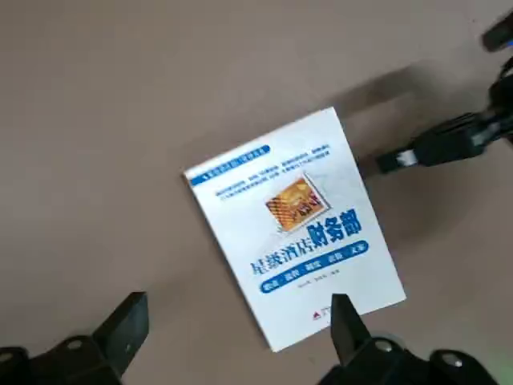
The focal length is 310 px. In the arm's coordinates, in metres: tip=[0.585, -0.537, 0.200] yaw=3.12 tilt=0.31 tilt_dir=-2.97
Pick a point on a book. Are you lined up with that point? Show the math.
Book: at (301, 217)
Going straight down, the gripper lands at: (200, 230)
Offset right in the picture: about 0.110 m
Offset up in the picture: about 0.013 m
Picture right, in the arm's axes = (cos(yaw), sin(yaw)) = (cos(3.12), sin(3.12)) = (-1.000, 0.022)
Picture up, in the arm's axes = (-sin(yaw), cos(yaw)) = (-0.022, -1.000)
Move = offset right * picture right + offset up * picture up = 0.110 * (-1.000, 0.022) + 0.013 * (-0.022, -1.000) = (-0.110, -0.011) m
Target = tip + move = (0.585, -0.537) + (-0.110, -0.011) = (0.475, -0.548) m
Length of the move = sqrt((-0.110)^2 + (-0.011)^2) = 0.111 m
Lined up (within 0.02 m)? 0.111 >= 0.02, so no
